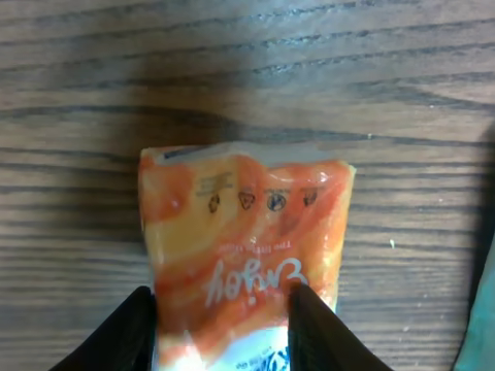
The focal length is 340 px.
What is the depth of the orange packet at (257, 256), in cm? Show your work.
Real size ~ 5.0 cm
Opposite edges: (149, 256), (340, 256)
Size in the image = 340 - 149 = 191 px
Depth = focal length * real size / size in the image = 340 * 5.0 / 191 = 8.9 cm
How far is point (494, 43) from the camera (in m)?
0.093
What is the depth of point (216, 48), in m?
0.092
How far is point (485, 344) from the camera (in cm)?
11.4
